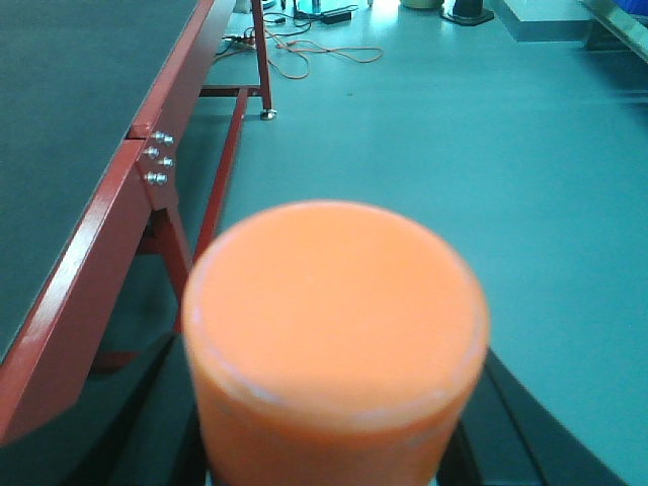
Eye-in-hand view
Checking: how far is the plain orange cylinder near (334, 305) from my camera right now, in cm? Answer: approximately 8 cm
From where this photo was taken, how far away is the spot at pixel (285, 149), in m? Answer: approximately 2.00 m
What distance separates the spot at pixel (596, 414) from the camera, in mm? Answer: approximately 1193 mm
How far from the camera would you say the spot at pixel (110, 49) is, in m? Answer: approximately 0.95 m
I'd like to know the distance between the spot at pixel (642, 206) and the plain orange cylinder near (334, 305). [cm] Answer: approximately 199 cm
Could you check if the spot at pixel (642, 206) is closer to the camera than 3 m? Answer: yes
